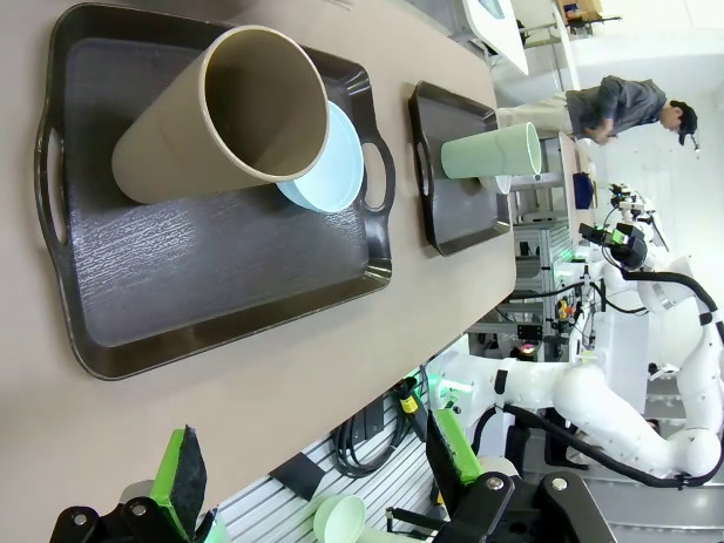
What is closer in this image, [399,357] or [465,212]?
[399,357]

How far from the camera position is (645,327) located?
2.155 meters

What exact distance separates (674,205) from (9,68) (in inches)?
192.24

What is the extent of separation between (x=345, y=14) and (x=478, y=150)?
0.988ft

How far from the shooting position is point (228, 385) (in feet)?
1.221

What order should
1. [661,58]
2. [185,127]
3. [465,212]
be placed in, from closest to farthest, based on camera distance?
[185,127]
[465,212]
[661,58]

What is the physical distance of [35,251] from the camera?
236 millimetres

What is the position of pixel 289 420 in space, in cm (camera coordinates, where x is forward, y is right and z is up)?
(43.2, -7.7, -15.9)

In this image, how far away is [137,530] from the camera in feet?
0.258

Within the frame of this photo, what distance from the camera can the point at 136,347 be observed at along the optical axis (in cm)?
29.2

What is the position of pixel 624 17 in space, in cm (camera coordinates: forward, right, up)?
(320.8, 270.3, 261.7)

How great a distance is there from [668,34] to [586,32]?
3.032 ft

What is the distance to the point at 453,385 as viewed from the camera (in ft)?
3.180

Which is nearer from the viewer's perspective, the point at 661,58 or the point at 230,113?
the point at 230,113

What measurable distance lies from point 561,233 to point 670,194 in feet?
7.945

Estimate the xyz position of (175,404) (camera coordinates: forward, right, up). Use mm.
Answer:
(325, -158, -112)

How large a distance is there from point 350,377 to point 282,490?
0.251m

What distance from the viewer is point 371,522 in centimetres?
79.4

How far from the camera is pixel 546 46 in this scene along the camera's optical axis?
3388 mm

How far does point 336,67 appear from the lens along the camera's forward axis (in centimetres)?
47.6

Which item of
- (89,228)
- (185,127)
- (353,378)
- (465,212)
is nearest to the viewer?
(185,127)

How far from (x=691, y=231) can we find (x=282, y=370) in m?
4.676
